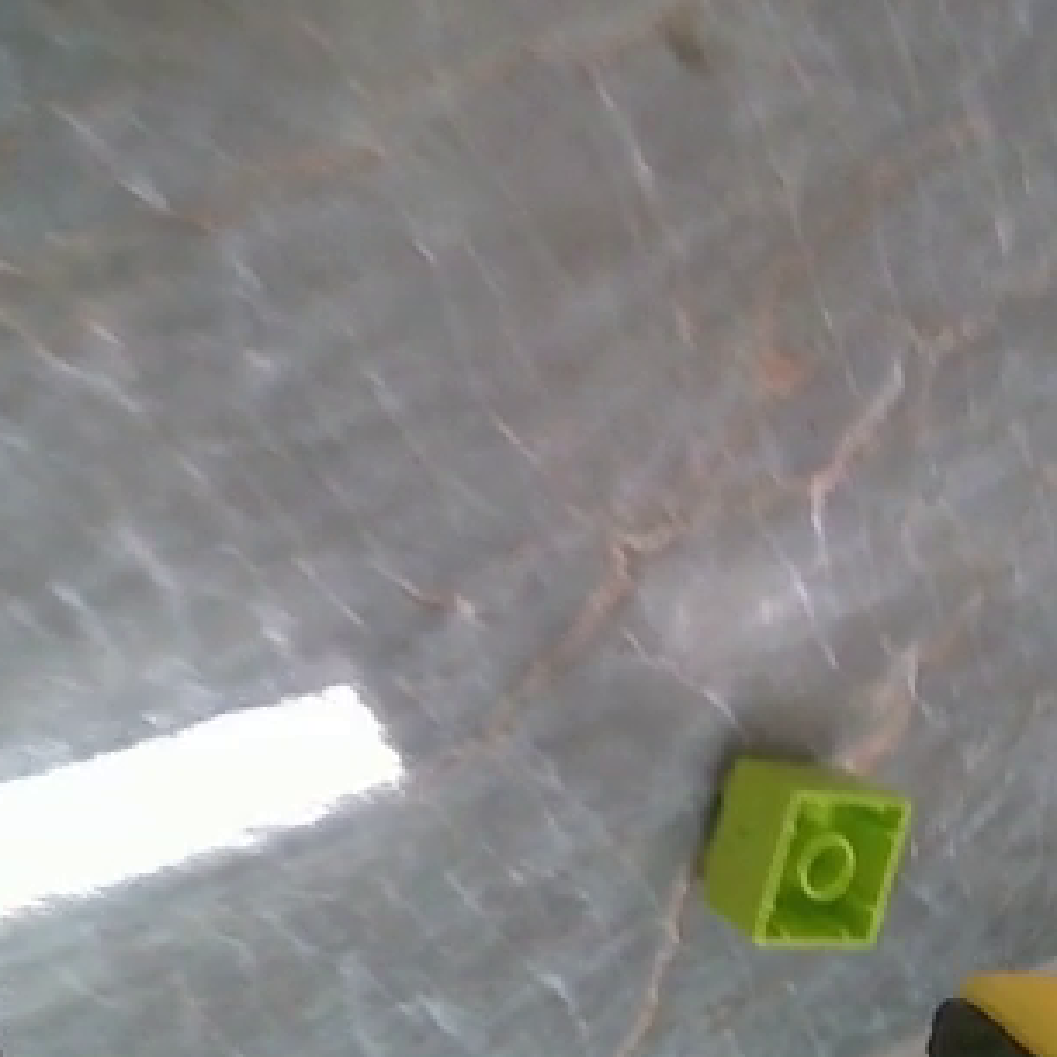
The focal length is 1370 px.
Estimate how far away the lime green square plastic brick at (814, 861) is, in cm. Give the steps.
Real size ≈ 3.8 cm
Edges: (711, 836), (893, 881)
Size in pixels = √((893 − 711)² + (881 − 836)²) = 187 px
Depth = focal length × real size ÷ size in pixels = 1370 × 3.8 ÷ 187 = 27.8 cm
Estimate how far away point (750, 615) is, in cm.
27.6
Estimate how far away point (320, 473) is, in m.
0.230
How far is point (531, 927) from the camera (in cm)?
26.9
